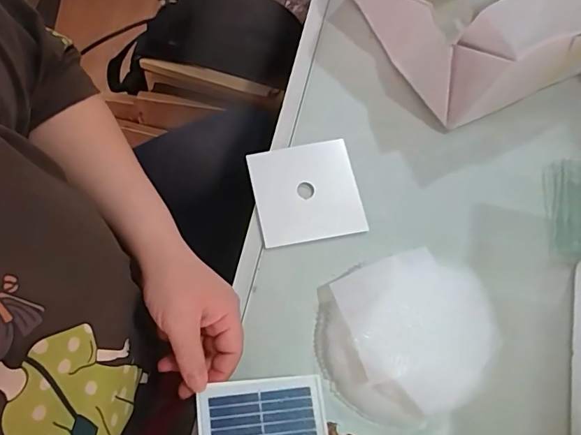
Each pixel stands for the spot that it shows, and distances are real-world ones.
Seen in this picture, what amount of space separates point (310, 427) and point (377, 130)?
29.8cm

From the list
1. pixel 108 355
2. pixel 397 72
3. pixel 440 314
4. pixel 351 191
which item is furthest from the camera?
pixel 397 72

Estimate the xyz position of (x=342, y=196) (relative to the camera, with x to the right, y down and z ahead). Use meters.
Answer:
(0.047, -0.019, 0.458)

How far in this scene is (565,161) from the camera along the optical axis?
495 millimetres

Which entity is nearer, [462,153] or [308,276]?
[308,276]

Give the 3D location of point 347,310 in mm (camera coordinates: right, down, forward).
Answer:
(45, 77, 390)

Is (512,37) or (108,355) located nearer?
(108,355)

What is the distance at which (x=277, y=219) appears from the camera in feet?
1.449

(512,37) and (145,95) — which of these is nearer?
(512,37)

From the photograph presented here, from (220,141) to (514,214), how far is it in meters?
0.313

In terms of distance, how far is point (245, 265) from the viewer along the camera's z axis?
42.7cm

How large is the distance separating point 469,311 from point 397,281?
0.062 m

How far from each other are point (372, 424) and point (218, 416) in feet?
0.442

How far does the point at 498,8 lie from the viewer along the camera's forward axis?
0.418 metres

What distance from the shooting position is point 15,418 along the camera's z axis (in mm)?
223

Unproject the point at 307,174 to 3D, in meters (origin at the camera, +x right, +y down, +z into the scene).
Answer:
(0.014, -0.041, 0.459)

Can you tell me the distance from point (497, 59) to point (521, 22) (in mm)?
30

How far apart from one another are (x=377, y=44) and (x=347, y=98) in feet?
0.215

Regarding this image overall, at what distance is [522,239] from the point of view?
1.530 feet

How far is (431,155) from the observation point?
0.493 meters

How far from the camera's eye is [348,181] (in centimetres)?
46.5

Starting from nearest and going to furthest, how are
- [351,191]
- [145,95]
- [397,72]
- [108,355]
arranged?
1. [108,355]
2. [351,191]
3. [397,72]
4. [145,95]

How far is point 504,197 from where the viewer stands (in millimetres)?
478
